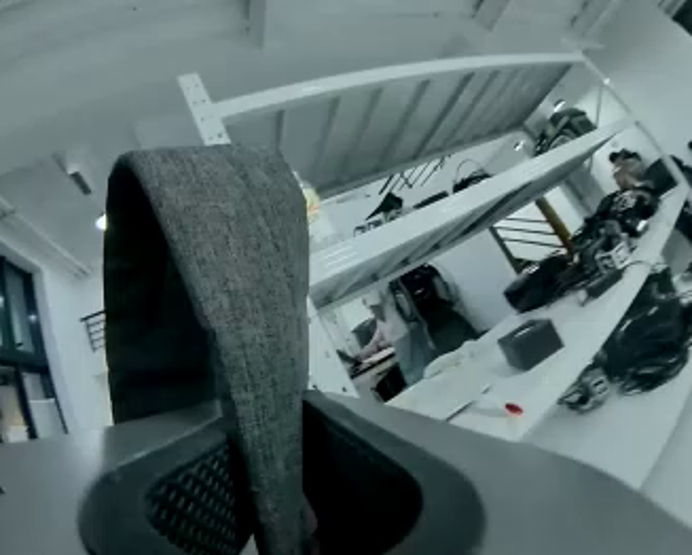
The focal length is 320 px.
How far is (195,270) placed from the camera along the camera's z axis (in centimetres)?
7.7

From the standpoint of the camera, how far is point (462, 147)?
1.476m

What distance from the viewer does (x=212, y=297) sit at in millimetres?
78

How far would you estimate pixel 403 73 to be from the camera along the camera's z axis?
798 mm

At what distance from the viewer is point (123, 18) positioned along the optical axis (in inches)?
34.67

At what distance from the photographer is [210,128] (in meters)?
0.582

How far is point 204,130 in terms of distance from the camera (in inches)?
22.70

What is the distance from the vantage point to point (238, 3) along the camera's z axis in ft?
3.651

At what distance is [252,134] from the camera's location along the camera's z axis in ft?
2.496
